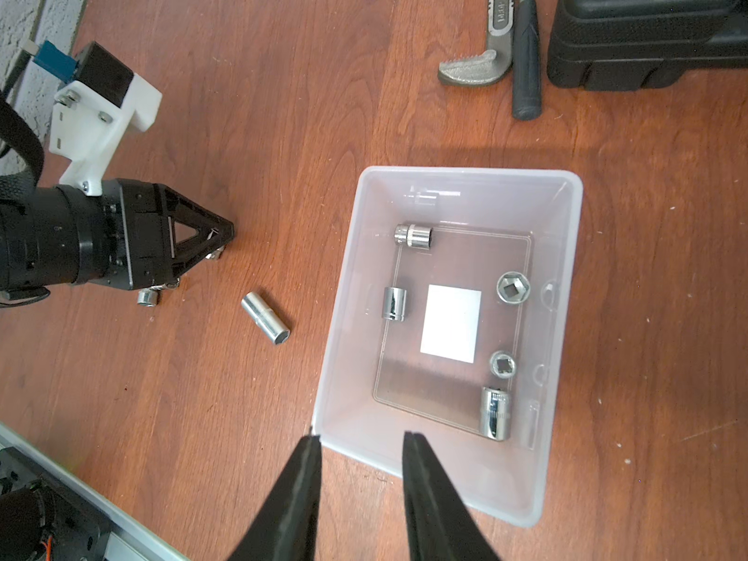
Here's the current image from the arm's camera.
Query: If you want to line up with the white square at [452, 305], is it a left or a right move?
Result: right
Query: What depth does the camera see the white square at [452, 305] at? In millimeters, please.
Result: 219
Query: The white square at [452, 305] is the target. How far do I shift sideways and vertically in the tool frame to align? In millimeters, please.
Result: right by 59; down by 27
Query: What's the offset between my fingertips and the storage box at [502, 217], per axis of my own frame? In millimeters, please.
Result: right by 83; up by 31; forward by 127
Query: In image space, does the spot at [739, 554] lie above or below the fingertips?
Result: below
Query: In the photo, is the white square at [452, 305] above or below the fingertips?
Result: above
